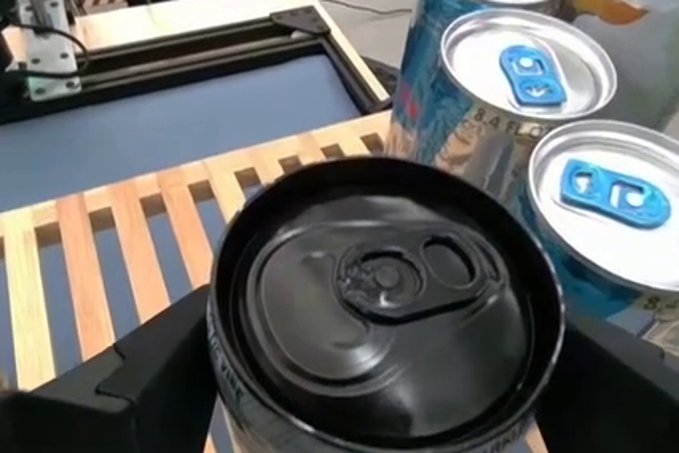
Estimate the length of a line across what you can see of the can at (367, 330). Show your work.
Physical span ~ 5.7 cm
Endpoints: (209, 333), (563, 328)
Span in the image = sqrt((563 - 209)**2 + (333 - 328)**2) = 354 px
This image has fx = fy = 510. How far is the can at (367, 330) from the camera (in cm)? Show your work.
Distance = focal length * physical span / span in the image = 510 * 5.7 / 354 = 8.2 cm
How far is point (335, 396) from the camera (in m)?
0.08
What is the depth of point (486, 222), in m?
0.10
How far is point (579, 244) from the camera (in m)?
0.11
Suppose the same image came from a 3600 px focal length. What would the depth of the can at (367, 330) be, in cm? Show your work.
Distance = focal length * physical span / span in the image = 3600 * 5.7 / 354 = 58.0 cm
